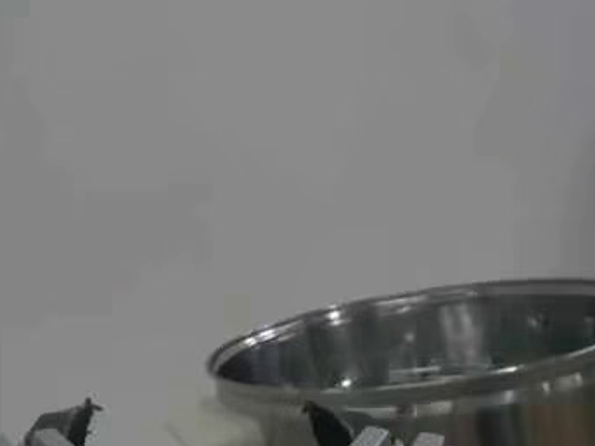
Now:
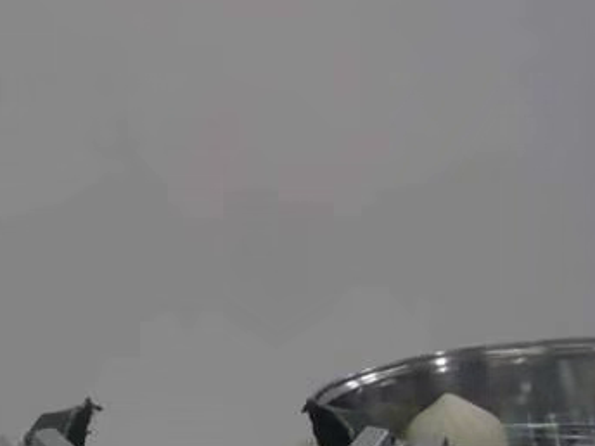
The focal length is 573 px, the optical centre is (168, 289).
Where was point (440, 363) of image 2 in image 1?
[333, 317]
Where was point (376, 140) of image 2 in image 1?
[269, 103]
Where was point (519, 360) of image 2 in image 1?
[404, 309]
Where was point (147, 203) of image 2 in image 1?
[41, 169]
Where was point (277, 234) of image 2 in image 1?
[176, 198]
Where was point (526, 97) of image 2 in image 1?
[408, 61]
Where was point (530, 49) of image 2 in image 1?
[409, 14]
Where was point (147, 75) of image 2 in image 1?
[34, 33]
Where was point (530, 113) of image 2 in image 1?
[411, 77]
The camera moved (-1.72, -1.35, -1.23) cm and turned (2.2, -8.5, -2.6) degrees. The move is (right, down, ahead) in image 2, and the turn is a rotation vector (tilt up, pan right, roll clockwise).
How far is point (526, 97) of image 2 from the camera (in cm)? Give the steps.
Match in image 1: (408, 61)
Lens distortion: small
With the camera's turn undone = (408, 61) rotated by (-2.2, 8.5, 2.6) degrees = (521, 83)
Parallax in y = 83 - 97 = -14 px
Pixels from centre = 83 - 289 = -206 px
Depth = (focal length * move down - pixels from centre * move ahead) / parallax = (573 * (-1.35) - (-206) * (-1.23)) / (-14) = (-773.55 - 253.38) / (-14) = -1026.93 / (-14) = 73.4 cm
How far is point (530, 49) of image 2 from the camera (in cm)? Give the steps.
Match in image 1: (409, 14)
Lens distortion: small
With the camera's turn undone = (409, 14) rotated by (-2.2, 8.5, 2.6) degrees = (524, 34)
Parallax in y = 34 - 49 = -15 px
Pixels from centre = 34 - 289 = -255 px
Depth = (focal length * move down - pixels from centre * move ahead) / parallax = (573 * (-1.35) - (-255) * (-1.23)) / (-15) = (-773.55 - 313.65) / (-15) = -1087.2 / (-15) = 72.5 cm
